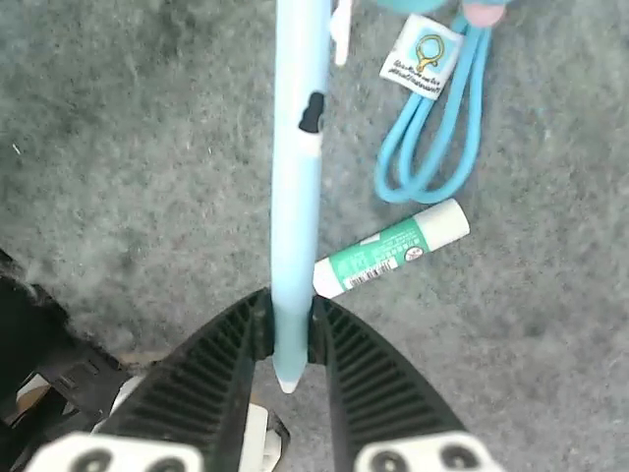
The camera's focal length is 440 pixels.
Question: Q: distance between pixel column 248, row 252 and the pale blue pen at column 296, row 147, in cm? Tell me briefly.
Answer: Best guess: 14.1 cm.

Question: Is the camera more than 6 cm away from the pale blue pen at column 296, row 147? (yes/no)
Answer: Yes.

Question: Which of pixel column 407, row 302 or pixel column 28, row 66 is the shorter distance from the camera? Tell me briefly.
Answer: The closer one is pixel column 28, row 66.

